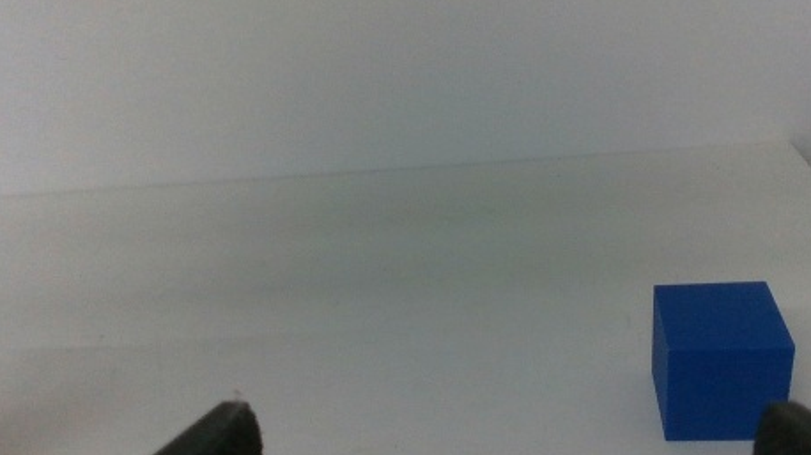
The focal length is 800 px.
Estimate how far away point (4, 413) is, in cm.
41.0
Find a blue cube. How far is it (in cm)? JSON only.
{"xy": [721, 358], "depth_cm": 32.6}
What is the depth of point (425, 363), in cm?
41.7
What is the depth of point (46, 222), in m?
0.618
